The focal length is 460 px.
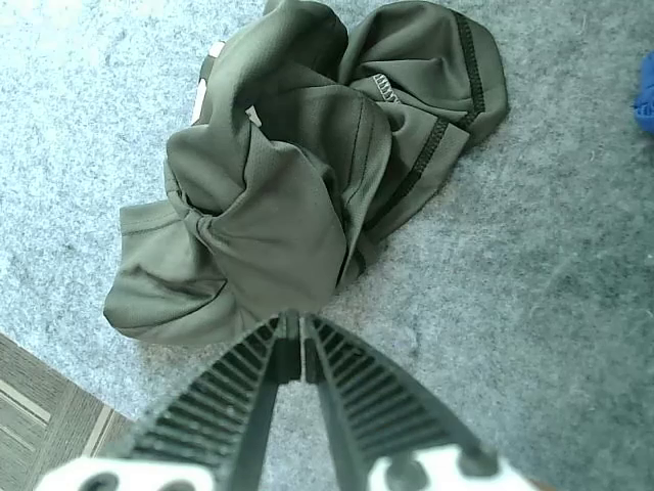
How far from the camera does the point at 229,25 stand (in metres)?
0.293

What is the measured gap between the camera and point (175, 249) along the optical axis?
0.277m

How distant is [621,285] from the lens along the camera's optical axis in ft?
0.774

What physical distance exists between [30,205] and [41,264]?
0.043 m

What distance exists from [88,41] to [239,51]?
0.190m

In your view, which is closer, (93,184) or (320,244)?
(320,244)

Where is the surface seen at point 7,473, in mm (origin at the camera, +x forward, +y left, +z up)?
(1119, 777, -555)

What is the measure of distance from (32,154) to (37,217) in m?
0.044

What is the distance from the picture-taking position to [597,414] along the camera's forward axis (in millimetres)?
236

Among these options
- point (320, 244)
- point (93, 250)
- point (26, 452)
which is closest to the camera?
point (320, 244)

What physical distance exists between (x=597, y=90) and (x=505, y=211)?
0.254ft

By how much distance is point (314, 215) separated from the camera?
208 millimetres

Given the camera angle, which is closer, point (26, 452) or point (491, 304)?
point (491, 304)

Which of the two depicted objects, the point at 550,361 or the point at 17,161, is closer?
the point at 550,361

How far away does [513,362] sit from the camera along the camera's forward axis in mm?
246

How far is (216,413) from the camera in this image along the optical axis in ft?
0.298

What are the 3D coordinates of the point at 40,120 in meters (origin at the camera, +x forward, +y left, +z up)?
(0.325, 0.200, 0.088)

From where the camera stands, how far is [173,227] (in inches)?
11.22

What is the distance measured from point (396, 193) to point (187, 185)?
0.366 feet

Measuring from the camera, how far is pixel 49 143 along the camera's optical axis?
322 millimetres

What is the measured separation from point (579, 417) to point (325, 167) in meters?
0.183

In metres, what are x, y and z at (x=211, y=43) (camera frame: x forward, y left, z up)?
(0.296, 0.073, 0.130)

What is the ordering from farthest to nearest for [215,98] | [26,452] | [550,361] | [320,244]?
1. [26,452]
2. [550,361]
3. [320,244]
4. [215,98]
